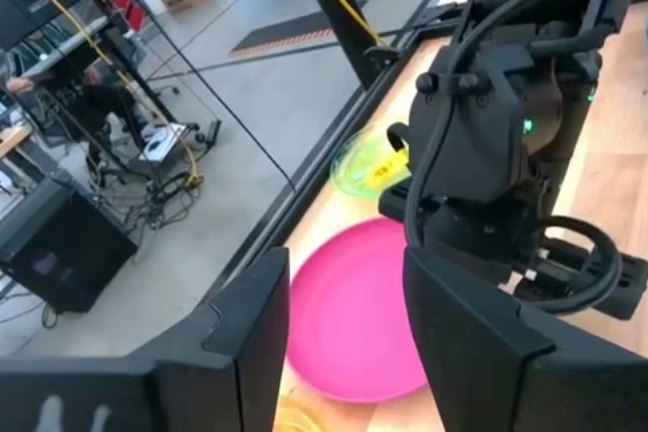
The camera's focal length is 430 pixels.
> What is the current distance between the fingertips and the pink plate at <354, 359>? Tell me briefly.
313 millimetres from the fingertips.
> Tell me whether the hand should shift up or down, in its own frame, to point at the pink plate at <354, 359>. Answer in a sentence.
The gripper should go down.
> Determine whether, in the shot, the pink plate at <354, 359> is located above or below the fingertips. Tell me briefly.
In the shot, the pink plate at <354, 359> is below the fingertips.
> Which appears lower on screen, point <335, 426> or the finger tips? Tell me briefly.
In the image, point <335, 426> appears lower than the finger tips.
